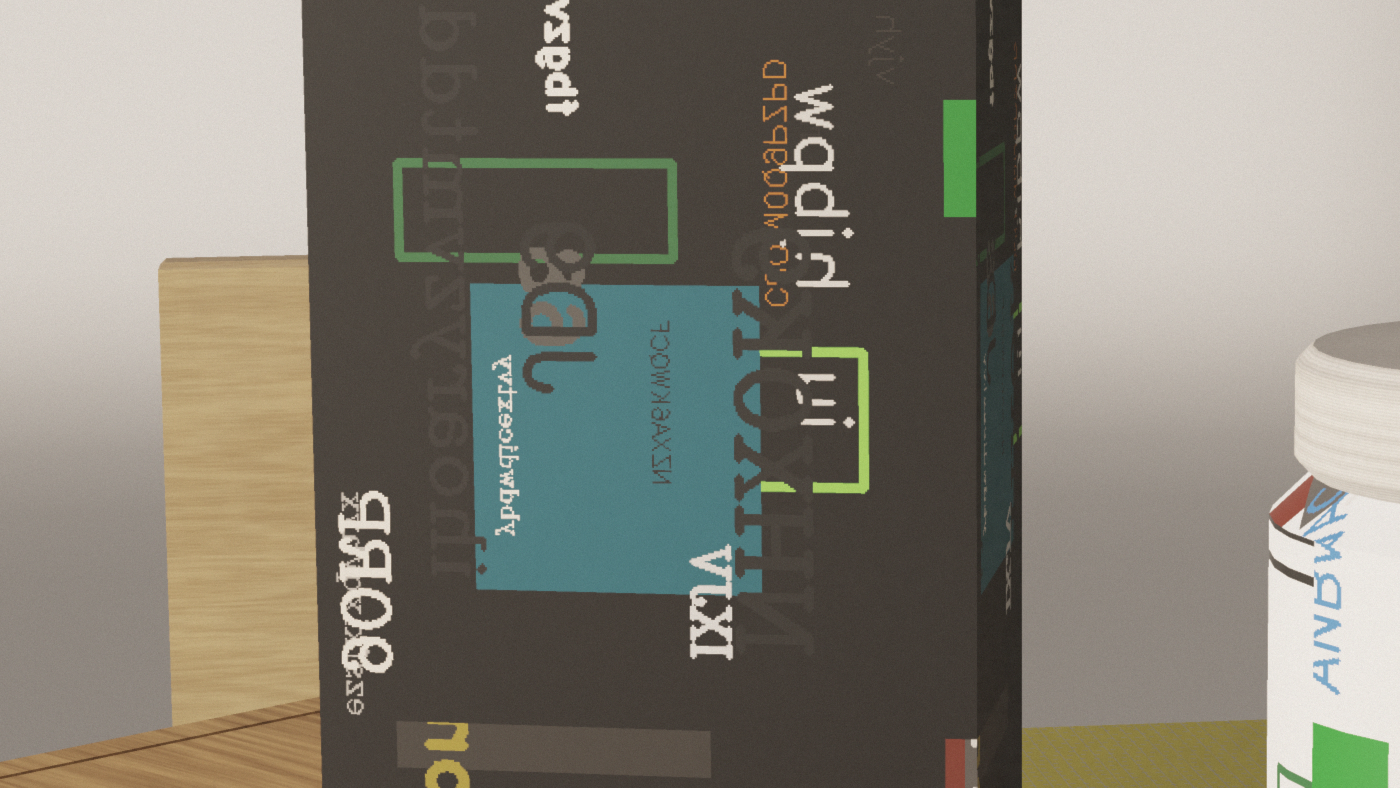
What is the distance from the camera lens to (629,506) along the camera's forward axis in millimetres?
581

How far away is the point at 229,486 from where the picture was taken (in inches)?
88.69

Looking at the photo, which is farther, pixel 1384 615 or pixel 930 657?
pixel 930 657

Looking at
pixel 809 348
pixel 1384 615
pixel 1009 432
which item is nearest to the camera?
pixel 1384 615

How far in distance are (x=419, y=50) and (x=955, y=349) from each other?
94 millimetres

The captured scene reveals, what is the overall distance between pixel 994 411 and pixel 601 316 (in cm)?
6.4

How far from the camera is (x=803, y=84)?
56.7 centimetres

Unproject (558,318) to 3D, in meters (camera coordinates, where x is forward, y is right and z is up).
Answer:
(0.579, -0.022, 0.012)

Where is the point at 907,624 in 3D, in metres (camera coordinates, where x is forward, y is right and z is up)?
(0.575, 0.032, -0.035)

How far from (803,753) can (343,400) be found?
9.0cm

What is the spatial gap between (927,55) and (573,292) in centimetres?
6.5

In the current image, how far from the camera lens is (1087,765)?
511.3 cm

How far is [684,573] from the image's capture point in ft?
1.905

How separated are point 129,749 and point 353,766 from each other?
14.2 cm

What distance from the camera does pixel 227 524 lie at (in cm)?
225.6

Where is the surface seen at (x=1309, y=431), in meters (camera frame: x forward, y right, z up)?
(0.433, 0.070, -0.004)

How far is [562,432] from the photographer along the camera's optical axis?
581 mm

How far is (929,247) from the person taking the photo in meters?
0.566

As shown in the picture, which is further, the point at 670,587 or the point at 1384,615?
the point at 670,587

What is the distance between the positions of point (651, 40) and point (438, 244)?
1.81 inches

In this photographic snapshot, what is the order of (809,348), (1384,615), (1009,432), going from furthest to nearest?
(1009,432) → (809,348) → (1384,615)

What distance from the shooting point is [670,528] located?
0.580 metres

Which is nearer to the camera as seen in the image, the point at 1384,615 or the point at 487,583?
the point at 1384,615
